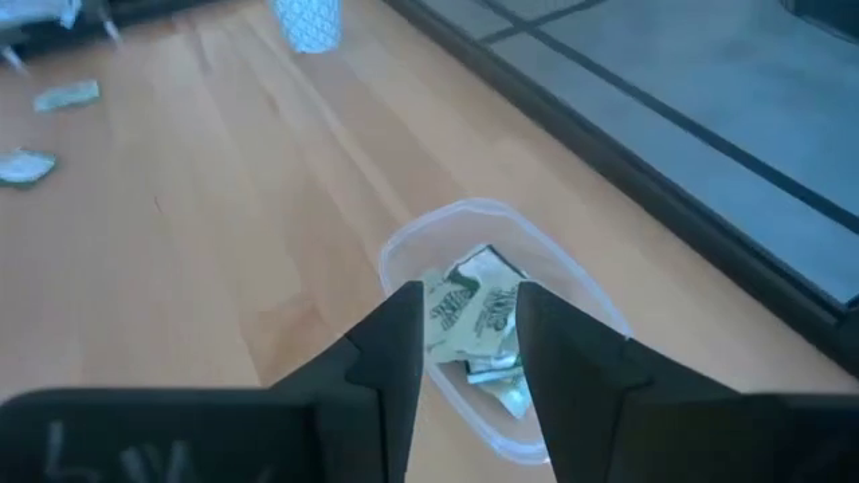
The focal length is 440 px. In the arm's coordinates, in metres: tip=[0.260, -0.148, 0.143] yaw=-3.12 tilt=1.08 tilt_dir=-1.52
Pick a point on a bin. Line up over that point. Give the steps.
Bin: pixel (486, 326)
Spot straight below the gripper: (466, 461)
Error right in the image ≈ 0.013 m
Error up in the image ≈ 0.065 m
Image right, in the arm's axes = (cos(yaw), sin(yaw)) = (cos(-3.12), sin(-3.12)) = (-1.000, -0.022)
Image up, in the arm's axes = (-sin(yaw), cos(yaw)) = (0.022, -1.000)
Move = error right · image right + error up · image up = 0.013 · (-1.000, -0.022) + 0.065 · (0.022, -1.000) = (-0.012, -0.065) m
Goal = tip + move = (0.260, -0.148) + (-0.012, -0.065) = (0.248, -0.213) m
Length of the move = √((-0.012)² + (-0.065)²) = 0.066 m
Lined up to begin with (within 0.02 m)? 0.066 ≥ 0.02, so no
